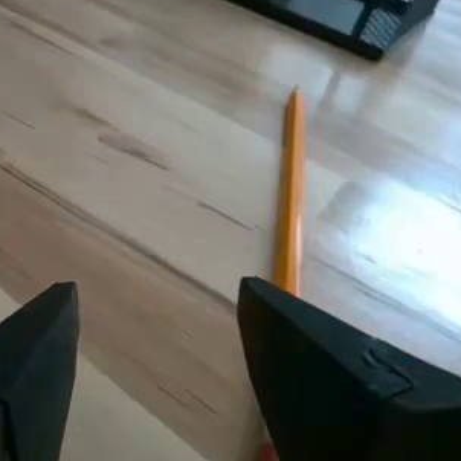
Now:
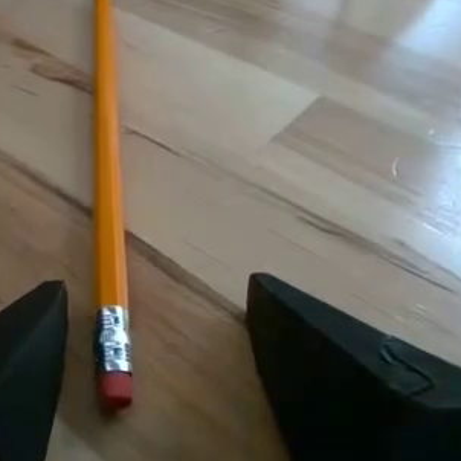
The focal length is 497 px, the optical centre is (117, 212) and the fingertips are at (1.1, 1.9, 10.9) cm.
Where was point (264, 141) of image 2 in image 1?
[313, 218]
